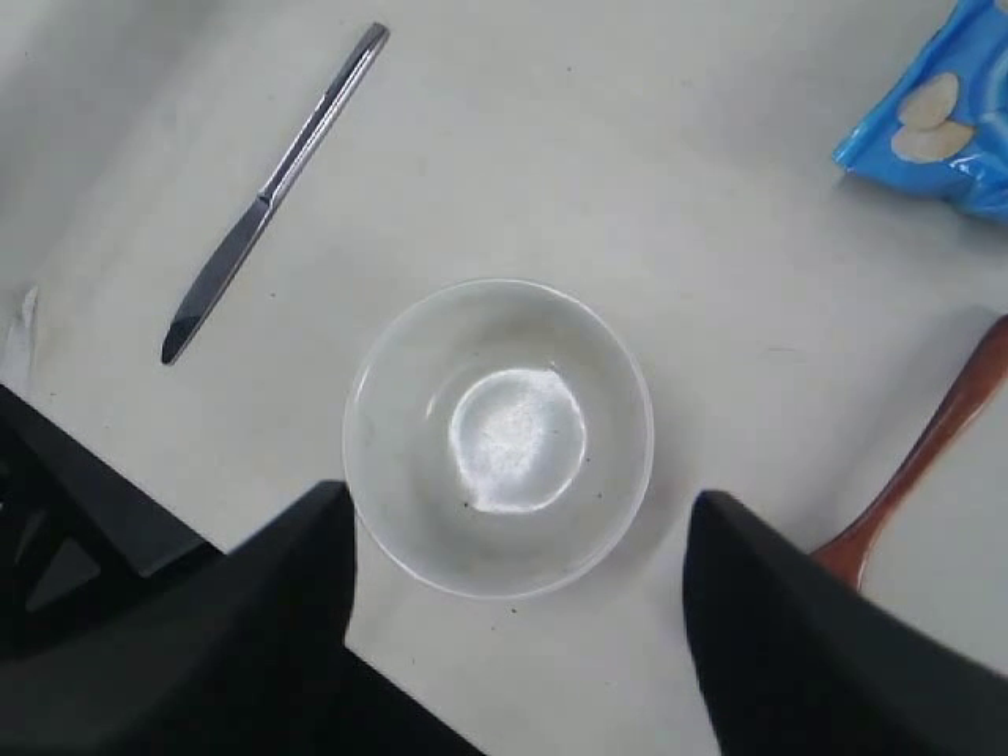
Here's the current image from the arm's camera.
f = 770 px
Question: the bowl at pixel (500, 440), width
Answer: 125 mm

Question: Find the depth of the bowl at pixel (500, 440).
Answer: 352 mm

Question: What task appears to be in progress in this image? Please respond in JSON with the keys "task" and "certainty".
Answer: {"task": "positioning the gripper over a bowl, possibly to pick it up or place something in it", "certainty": "low"}

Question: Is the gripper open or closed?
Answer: It is open.

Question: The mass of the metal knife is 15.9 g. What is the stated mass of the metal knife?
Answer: The stated mass of the metal knife is 15.9 g.

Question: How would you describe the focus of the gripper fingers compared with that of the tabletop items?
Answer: Fingers blurred; tabletop items fairly sharp.

